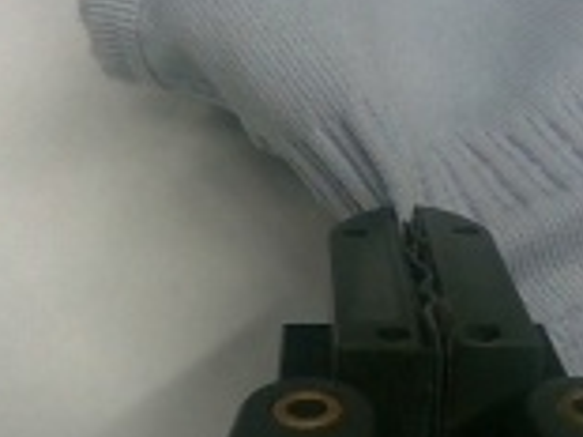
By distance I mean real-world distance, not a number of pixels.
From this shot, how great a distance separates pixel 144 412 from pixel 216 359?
0.052 feet

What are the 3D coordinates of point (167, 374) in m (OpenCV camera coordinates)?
(-0.023, 0.029, 0.150)

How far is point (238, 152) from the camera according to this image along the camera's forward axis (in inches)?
6.87

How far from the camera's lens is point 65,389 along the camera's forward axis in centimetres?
14.8

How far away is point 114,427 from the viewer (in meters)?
0.145

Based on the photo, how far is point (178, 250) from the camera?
16.3 centimetres

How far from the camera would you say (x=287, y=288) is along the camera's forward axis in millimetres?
158

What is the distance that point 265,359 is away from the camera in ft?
0.494

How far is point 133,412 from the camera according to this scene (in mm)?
146

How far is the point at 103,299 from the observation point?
15.8cm

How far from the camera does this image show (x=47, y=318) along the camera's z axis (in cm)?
15.6

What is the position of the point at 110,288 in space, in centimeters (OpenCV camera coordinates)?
(-3.5, 1.4, 15.9)

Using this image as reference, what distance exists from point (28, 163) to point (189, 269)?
4.3 centimetres

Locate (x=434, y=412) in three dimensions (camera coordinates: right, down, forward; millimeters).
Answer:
(15, 20, 85)
